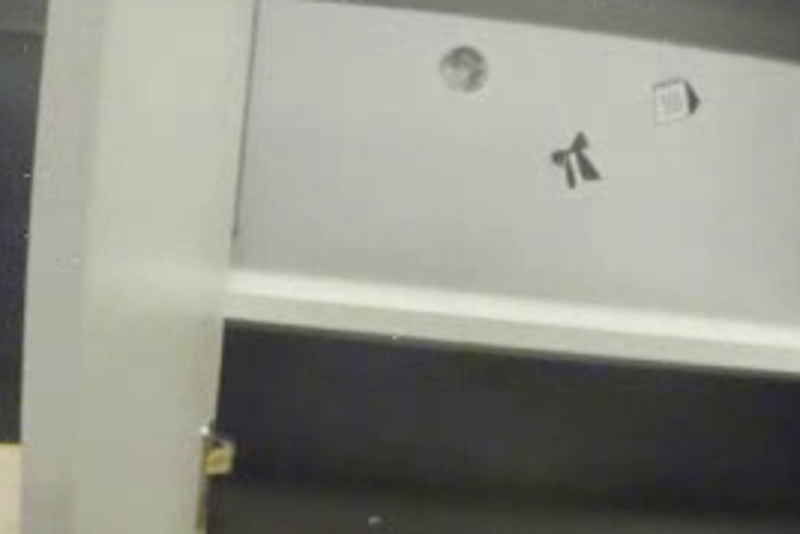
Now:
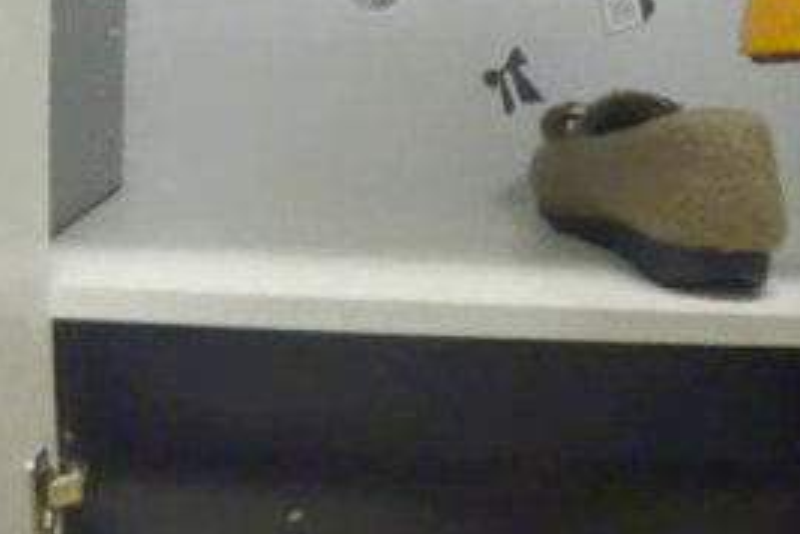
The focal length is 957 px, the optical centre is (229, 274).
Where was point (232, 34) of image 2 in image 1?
[343, 107]
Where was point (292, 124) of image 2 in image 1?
[390, 183]
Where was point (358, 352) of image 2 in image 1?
[433, 380]
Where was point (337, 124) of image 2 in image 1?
[427, 185]
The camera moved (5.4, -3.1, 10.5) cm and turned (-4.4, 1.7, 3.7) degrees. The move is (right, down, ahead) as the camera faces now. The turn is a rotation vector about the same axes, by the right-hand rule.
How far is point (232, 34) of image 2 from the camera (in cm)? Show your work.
Same point in image 1: (343, 107)
Lens distortion: too large to triangulate
Estimated depth ~ 60.6 cm
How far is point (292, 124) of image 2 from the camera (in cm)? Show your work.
Same point in image 1: (390, 183)
Lens distortion: too large to triangulate
Estimated depth ~ 62.1 cm
